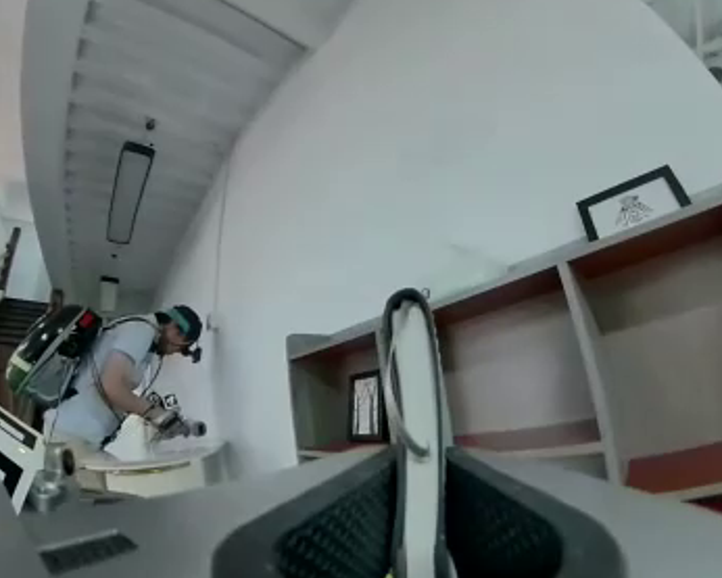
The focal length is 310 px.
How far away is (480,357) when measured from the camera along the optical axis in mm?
507

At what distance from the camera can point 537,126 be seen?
0.479 metres

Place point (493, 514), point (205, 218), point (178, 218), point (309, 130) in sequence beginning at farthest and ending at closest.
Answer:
point (178, 218)
point (205, 218)
point (309, 130)
point (493, 514)

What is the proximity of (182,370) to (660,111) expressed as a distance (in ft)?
9.156

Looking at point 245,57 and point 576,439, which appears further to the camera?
point 245,57

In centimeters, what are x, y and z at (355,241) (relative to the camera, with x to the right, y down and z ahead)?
(-1.5, -12.5, 82.7)

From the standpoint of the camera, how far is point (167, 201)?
2666 millimetres

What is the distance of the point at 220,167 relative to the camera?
7.541 ft

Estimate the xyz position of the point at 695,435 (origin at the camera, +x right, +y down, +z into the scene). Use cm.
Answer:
(41.3, 18.9, 23.5)

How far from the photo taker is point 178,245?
3.175 meters

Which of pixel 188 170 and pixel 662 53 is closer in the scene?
pixel 662 53

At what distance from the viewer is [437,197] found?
63.7 centimetres

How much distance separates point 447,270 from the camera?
455 mm

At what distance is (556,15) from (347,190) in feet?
2.239

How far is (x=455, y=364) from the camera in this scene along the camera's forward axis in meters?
0.544

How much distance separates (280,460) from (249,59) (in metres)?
2.003

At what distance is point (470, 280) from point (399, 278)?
0.271 metres

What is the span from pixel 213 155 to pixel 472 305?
2472mm

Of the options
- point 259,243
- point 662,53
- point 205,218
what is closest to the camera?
point 662,53

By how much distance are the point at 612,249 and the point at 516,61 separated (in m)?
0.507

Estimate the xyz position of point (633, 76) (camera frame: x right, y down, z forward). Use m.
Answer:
(0.432, -0.371, 0.345)

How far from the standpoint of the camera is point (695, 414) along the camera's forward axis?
0.791ft
